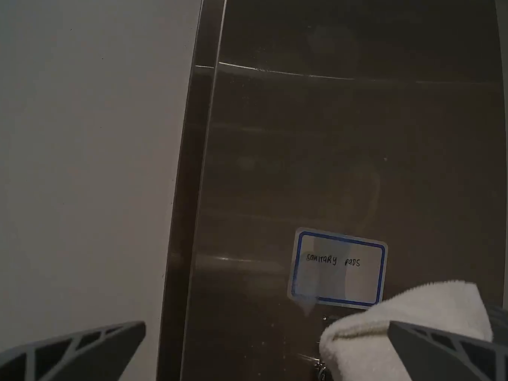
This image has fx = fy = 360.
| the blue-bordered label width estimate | 2.3 inches |
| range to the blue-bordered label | 11.8 inches |
